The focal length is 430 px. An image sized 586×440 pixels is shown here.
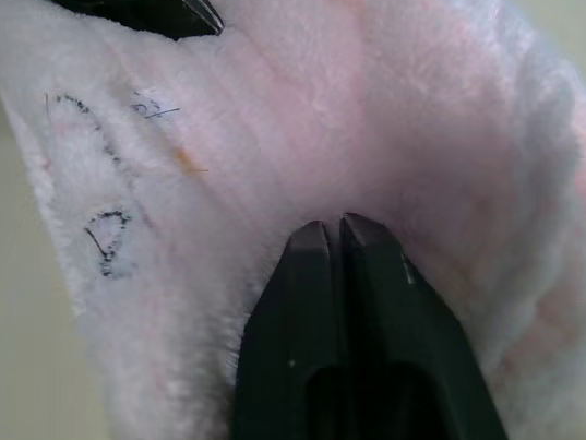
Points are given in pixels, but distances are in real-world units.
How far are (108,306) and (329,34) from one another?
74mm

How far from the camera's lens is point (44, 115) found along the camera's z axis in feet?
0.301

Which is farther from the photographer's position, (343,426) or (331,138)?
(331,138)

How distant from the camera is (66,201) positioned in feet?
0.274

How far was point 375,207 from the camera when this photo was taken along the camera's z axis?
91 mm

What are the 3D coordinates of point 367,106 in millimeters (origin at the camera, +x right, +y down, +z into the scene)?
(16, -25, 95)

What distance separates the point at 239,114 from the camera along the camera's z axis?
0.101 meters

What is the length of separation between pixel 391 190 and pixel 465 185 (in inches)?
0.60

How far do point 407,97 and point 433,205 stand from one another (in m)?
0.023

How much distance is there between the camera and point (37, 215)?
0.092m

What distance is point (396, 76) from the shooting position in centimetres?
8.9

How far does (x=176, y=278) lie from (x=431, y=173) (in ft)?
0.174

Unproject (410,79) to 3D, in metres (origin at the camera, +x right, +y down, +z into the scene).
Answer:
(0.024, -0.029, 0.087)

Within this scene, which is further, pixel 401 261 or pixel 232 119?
pixel 232 119

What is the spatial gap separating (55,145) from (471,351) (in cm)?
8.6

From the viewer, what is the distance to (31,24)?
0.324ft

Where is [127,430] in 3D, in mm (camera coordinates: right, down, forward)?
(-23, 30, 61)

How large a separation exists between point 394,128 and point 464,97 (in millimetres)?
15

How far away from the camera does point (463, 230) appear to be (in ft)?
0.262

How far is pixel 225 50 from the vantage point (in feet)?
0.351
